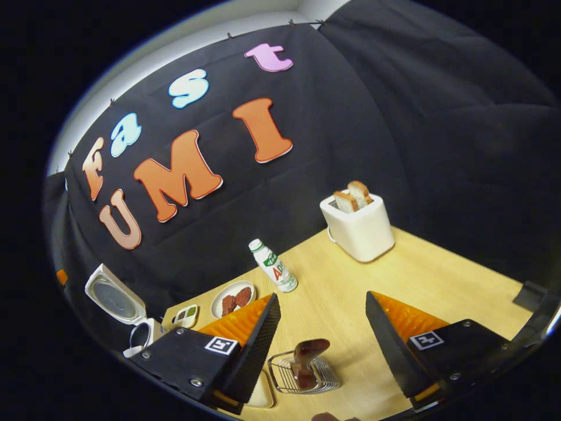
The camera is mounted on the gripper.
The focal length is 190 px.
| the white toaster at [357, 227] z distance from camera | 15.8 inches. |
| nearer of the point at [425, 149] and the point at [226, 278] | The point at [425, 149]. |
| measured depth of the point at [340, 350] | 9.7 inches. |
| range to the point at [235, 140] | 27.2 inches. |
